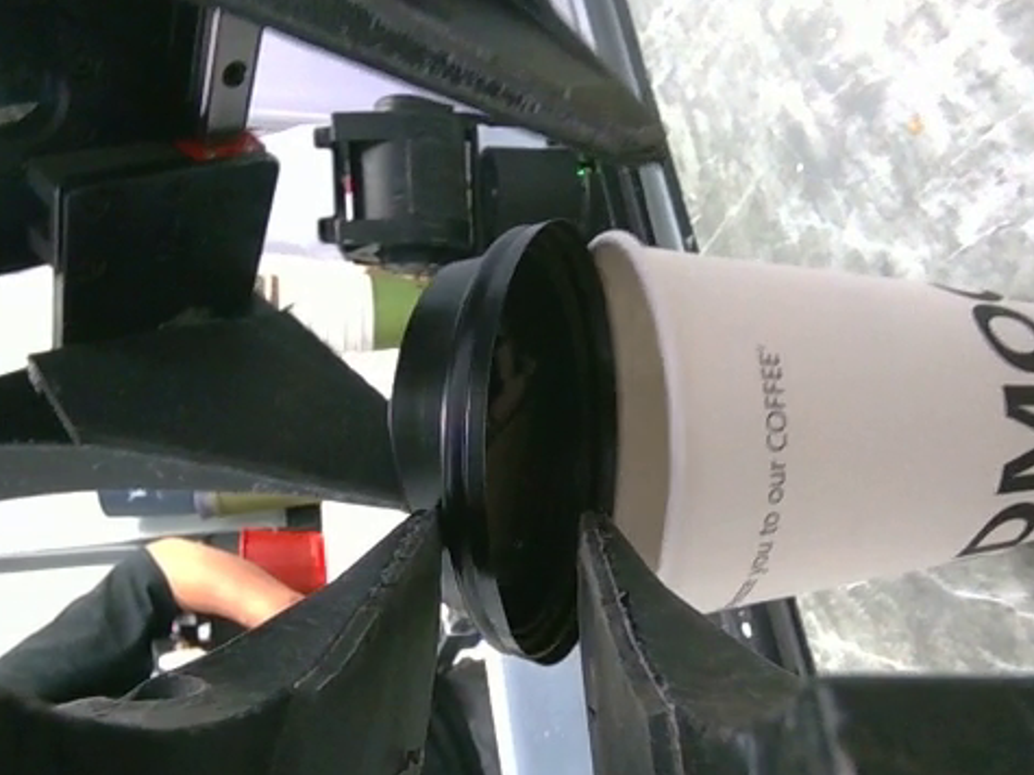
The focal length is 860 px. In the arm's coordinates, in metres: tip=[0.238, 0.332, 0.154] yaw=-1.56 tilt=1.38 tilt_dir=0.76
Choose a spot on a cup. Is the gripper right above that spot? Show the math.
Cup: pixel (826, 427)
Going straight down, the gripper lands at: (861, 510)
Offset right in the picture ≈ 0.006 m, ignoring height (the point only appears left of the landing spot because of the viewpoint)
Offset up in the picture ≈ 0.017 m
Picture right, in the arm's axes = (cos(yaw), sin(yaw)) = (cos(-1.56), sin(-1.56)) = (0.011, -1.000)
Picture up, in the arm's axes = (-sin(yaw), cos(yaw)) = (1.000, 0.011)
Move = offset right × picture right + offset up × picture up = 0.006 × (0.011, -1.000) + 0.017 × (1.000, 0.011) = (0.017, -0.006) m
Goal = tip + move = (0.238, 0.332) + (0.017, -0.006) = (0.255, 0.326) m
Length of the move = √(0.017² + (-0.006)²) = 0.018 m
Lined up (within 0.02 m)? 0.018 < 0.02, so yes
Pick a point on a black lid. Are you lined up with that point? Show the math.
Black lid: pixel (503, 410)
Going straight down, the gripper lands at: (861, 510)
Offset right in the picture ≈ -0.009 m
Offset up in the picture ≈ 0.020 m
Picture right, in the arm's axes = (cos(yaw), sin(yaw)) = (cos(-1.56), sin(-1.56)) = (0.011, -1.000)
Picture up, in the arm's axes = (-sin(yaw), cos(yaw)) = (1.000, 0.011)
Move = offset right × picture right + offset up × picture up = -0.009 × (0.011, -1.000) + 0.020 × (1.000, 0.011) = (0.020, 0.009) m
Goal = tip + move = (0.238, 0.332) + (0.020, 0.009) = (0.258, 0.341) m
Length of the move = √(0.020² + 0.009²) = 0.022 m
Lined up (within 0.02 m)? 0.022 ≥ 0.02, so no
